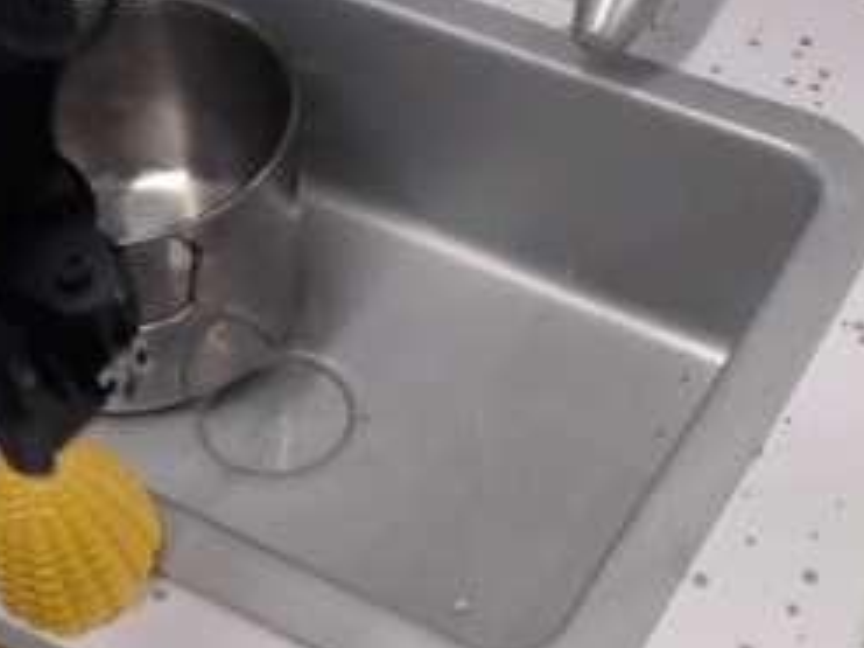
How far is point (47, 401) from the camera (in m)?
0.339
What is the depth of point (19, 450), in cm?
35.8
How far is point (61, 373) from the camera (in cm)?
33.9
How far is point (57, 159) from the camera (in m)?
0.325
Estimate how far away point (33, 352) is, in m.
0.329
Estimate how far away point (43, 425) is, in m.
0.344
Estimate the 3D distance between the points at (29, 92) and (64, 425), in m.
0.065
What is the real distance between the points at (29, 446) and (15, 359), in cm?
3.1
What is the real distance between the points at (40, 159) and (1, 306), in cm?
2.4
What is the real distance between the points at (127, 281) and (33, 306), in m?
0.021
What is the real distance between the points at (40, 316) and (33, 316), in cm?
0.1
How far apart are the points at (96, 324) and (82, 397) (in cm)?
4.8
